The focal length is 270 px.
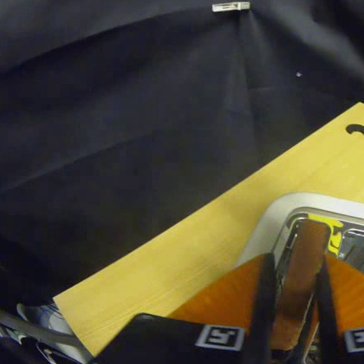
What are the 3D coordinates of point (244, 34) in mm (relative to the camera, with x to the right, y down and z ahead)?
(127, -444, 597)

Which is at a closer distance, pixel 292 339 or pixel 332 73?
pixel 292 339

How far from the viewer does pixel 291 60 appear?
1.961ft

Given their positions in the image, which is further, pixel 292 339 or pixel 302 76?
pixel 302 76

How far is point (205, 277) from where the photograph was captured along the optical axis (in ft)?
1.074

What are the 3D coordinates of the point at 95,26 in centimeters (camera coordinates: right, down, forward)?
(-21.8, -32.5, 43.7)

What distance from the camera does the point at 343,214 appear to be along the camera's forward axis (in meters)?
0.171

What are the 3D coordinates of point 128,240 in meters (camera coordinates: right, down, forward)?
(-0.138, 0.154, 0.616)

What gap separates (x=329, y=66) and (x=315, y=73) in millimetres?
57

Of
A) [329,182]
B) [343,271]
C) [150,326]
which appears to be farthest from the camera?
[329,182]

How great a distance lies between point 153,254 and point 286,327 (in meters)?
0.284

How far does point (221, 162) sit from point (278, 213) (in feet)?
1.671

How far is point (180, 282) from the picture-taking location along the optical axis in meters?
0.331

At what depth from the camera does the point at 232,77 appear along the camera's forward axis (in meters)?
0.672

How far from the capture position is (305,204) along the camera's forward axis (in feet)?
0.614

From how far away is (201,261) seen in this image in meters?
0.344

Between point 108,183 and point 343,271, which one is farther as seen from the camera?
point 108,183

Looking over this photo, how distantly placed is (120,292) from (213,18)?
25.88 inches

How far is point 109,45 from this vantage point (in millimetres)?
485

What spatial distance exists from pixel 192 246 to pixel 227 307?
270 mm

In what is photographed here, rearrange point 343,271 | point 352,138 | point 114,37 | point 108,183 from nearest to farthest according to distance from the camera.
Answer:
point 343,271 → point 352,138 → point 114,37 → point 108,183

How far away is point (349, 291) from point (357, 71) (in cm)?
59.0

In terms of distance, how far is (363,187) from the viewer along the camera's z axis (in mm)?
341
